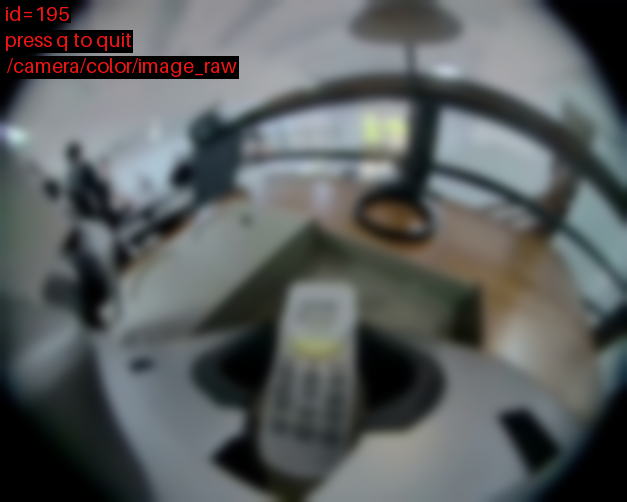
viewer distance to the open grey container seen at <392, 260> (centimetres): 14.0
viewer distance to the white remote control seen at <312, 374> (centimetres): 7.0
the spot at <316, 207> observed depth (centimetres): 28.7
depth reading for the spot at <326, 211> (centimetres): 27.2
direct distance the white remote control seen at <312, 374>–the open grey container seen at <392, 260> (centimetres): 12.2
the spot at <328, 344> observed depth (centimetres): 7.9
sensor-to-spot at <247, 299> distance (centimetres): 11.8
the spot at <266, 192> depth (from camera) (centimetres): 37.8
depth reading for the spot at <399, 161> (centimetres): 28.8
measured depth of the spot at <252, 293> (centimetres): 12.1
